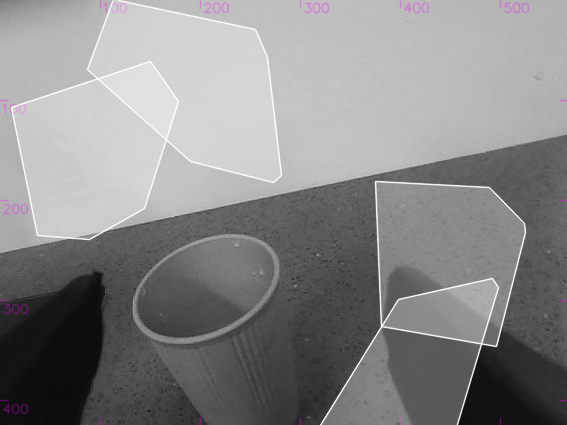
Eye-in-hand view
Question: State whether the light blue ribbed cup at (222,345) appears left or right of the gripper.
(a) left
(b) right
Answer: (a)

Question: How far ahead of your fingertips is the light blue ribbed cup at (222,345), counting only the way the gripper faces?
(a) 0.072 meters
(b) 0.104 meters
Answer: (b)

